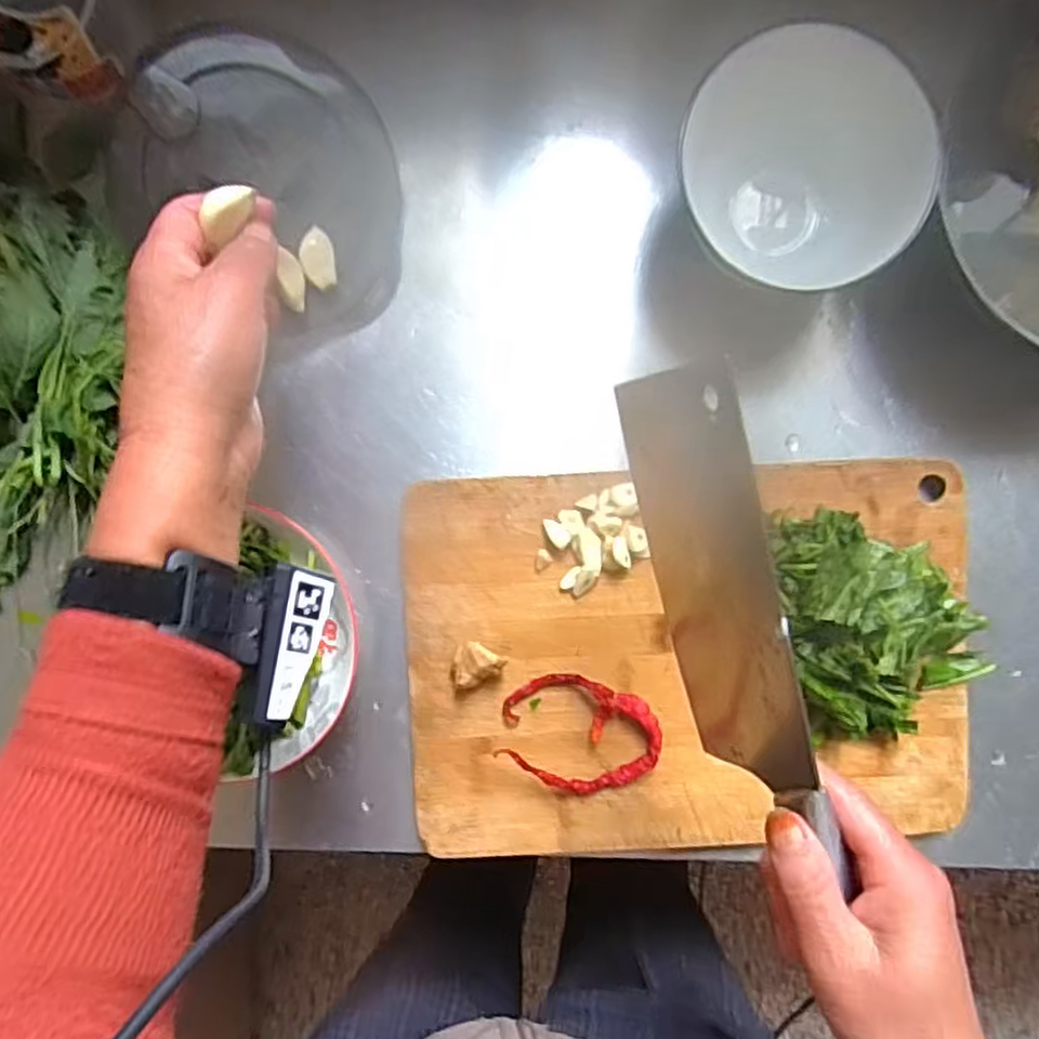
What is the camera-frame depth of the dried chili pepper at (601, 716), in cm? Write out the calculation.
Opposite edges: (496, 749), (662, 748)
True span across the view ~ 9.4 cm
Span in pixels = sqrt((662 - 496)**2 + (749 - 748)**2) = 166 px
Focal length ~ 770 px
Distance from the camera = focal length * true span / span in pixels = 770 * 9.4 / 166 = 43.6 cm
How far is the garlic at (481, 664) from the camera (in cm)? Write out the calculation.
Opposite edges: (451, 665), (505, 665)
True span across the view ~ 3.1 cm
Span in pixels = 505 - 451 = 54 px
Distance from the camera = focal length * true span / span in pixels = 770 * 3.1 / 54 = 44.2 cm
